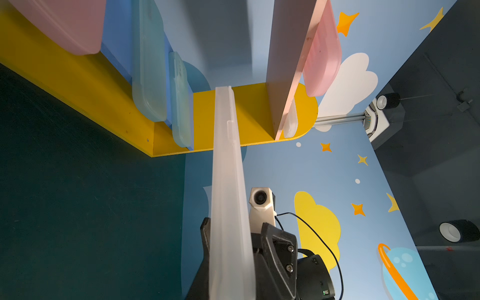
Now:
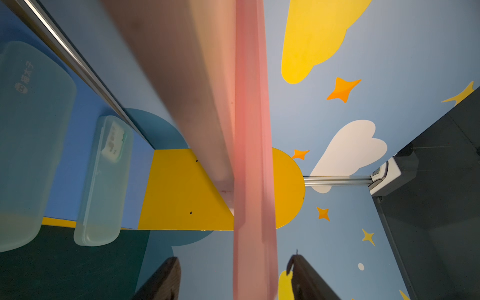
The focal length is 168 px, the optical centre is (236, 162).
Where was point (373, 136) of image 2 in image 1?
[367, 69]
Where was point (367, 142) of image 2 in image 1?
[362, 76]
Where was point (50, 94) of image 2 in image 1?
[158, 24]
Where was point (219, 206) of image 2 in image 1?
[254, 126]
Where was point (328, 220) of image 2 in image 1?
[330, 151]
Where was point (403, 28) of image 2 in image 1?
out of view
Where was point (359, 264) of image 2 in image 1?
[355, 179]
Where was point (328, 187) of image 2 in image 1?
[329, 126]
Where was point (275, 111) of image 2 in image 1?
hidden
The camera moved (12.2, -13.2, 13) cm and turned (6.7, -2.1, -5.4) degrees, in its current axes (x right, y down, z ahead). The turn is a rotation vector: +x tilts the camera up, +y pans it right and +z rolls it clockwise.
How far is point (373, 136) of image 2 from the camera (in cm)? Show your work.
Match in image 1: (367, 69)
Lens distortion: small, but non-square pixels can throw off triangulation
Depth by eye: about 52.2 cm
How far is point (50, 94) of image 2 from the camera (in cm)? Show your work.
Match in image 1: (158, 24)
Lens distortion: small, but non-square pixels can throw off triangulation
Depth by eye: about 21.1 cm
